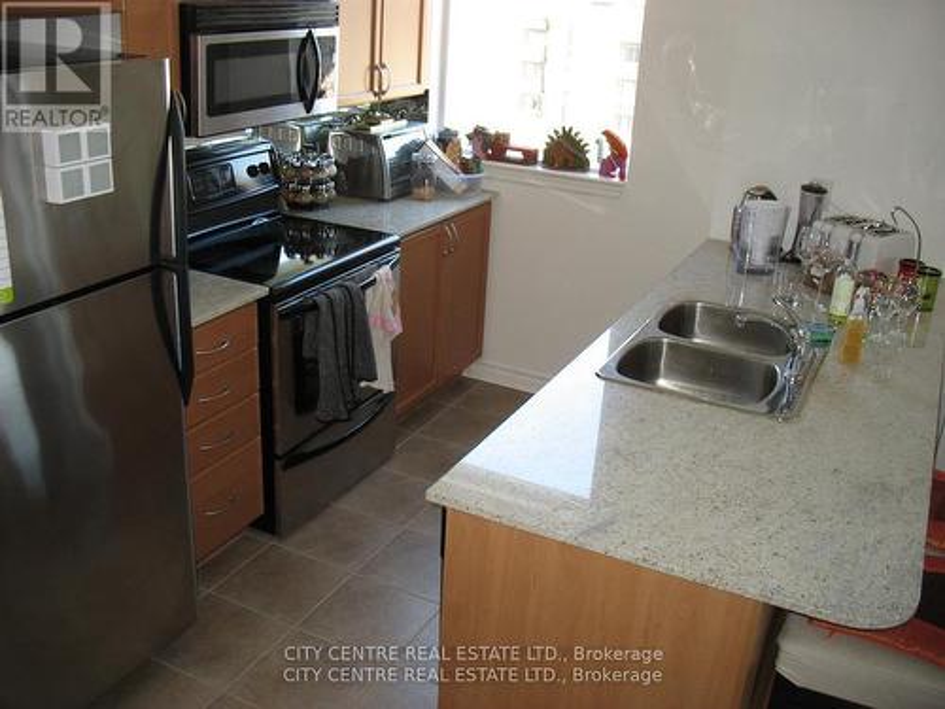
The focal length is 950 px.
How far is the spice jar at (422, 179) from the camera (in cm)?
405.1
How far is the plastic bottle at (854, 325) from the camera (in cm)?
254.5
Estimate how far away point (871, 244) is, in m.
3.090
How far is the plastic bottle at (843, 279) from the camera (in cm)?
276.2
